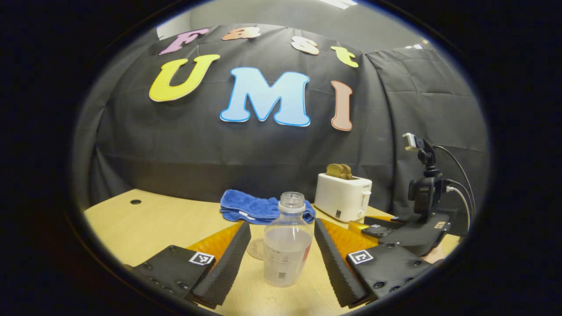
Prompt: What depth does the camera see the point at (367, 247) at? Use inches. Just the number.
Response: 2.9

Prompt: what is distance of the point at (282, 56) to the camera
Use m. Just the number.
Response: 0.558

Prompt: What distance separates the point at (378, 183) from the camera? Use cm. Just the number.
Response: 66.3

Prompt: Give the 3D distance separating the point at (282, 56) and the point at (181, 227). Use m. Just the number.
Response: 0.972

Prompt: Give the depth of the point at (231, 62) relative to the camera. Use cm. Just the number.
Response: 51.0

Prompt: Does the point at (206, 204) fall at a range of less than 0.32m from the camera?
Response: no

